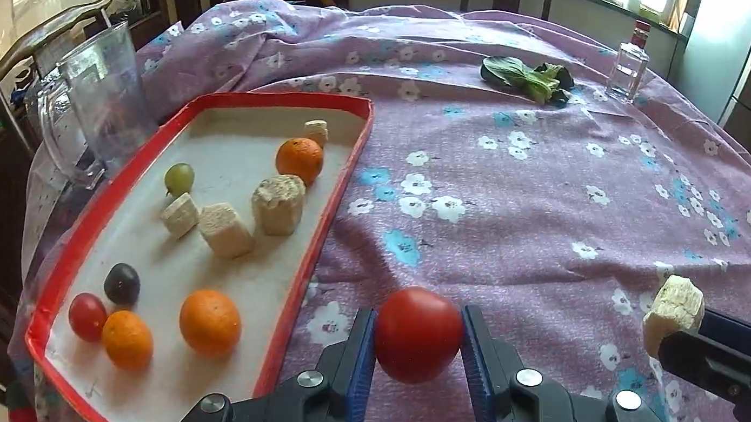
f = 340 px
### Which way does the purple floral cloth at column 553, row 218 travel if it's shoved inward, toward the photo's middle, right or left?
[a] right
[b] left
b

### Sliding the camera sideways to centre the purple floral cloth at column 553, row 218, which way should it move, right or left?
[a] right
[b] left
a

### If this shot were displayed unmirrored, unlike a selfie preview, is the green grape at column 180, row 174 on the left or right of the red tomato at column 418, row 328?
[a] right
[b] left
b

